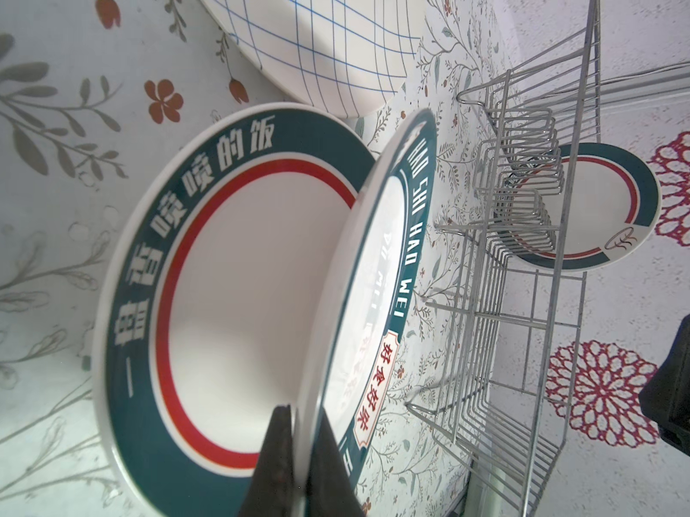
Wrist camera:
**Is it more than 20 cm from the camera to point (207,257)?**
No.

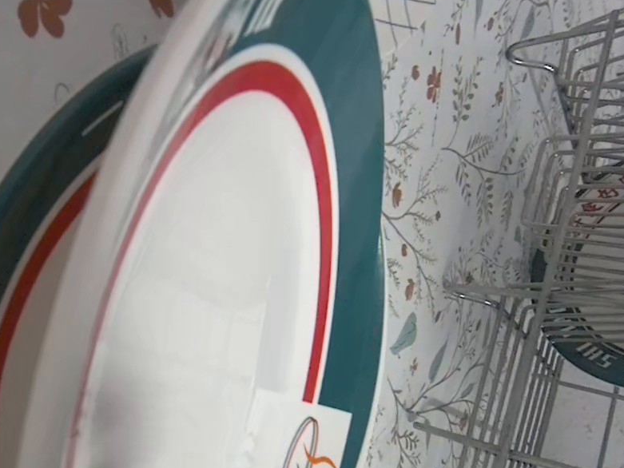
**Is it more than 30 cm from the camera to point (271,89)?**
No.

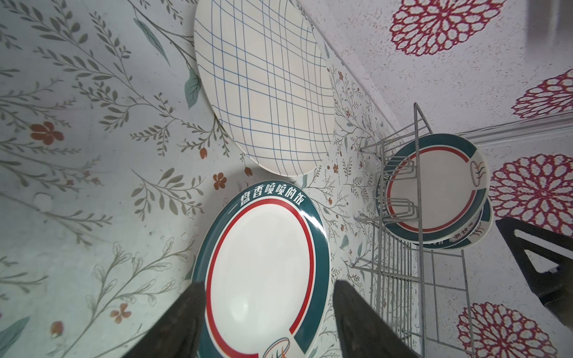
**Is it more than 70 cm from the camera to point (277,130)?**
No.

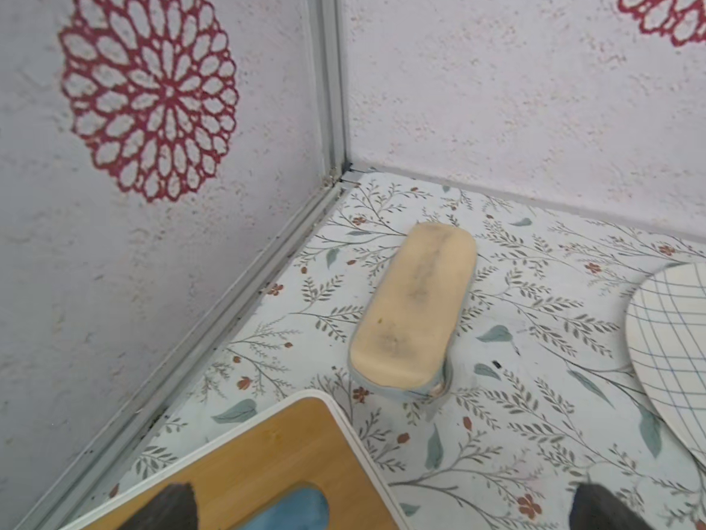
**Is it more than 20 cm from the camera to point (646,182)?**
Yes.

